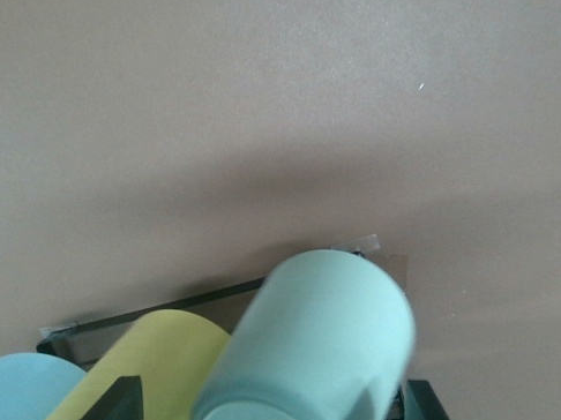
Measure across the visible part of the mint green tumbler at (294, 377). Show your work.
Real span ≈ 6.0 cm
Opposite edges: (227, 347), (383, 418)
Apparent span = √((383 - 227)² + (418 - 347)²) = 171 px
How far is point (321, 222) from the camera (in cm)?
28.3
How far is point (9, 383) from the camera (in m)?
0.186
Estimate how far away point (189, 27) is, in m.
0.255
